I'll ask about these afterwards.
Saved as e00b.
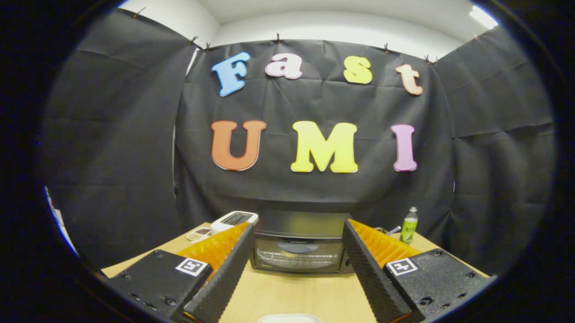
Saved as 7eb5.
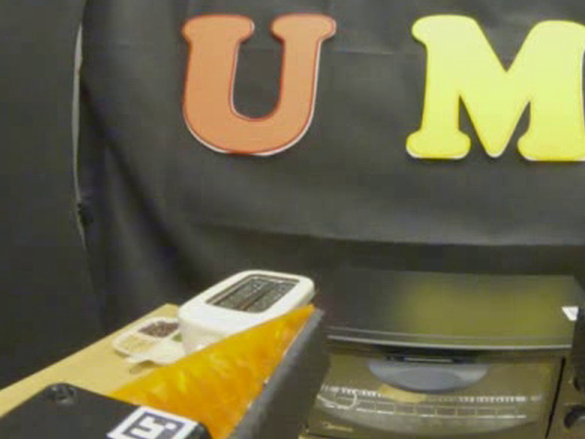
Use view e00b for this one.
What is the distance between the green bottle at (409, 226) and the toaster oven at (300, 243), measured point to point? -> Roughly 46.2 centimeters in a straight line.
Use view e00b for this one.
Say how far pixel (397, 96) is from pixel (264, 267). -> About 126.1 centimeters apart.
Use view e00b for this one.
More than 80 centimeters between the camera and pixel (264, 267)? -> no
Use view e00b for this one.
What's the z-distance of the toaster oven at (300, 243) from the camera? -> 41.4 centimeters or so.
